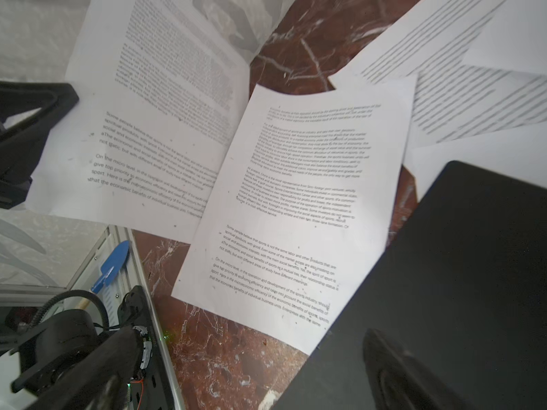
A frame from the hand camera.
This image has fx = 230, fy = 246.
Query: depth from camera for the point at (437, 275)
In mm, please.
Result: 213 mm
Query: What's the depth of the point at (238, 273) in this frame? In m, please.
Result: 0.310 m
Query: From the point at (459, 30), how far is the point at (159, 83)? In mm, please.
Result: 324 mm
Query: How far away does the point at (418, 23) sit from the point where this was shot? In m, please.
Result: 0.293 m
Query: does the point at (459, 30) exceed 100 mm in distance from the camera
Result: yes
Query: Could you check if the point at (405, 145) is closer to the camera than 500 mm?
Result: yes
